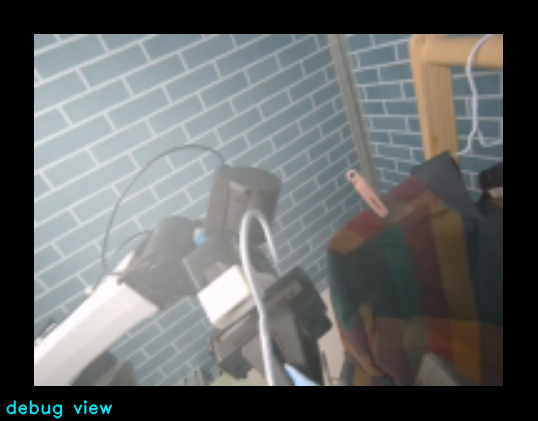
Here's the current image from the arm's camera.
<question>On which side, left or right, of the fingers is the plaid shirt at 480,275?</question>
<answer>Right.</answer>
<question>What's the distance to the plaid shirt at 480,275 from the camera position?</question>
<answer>375 millimetres.</answer>
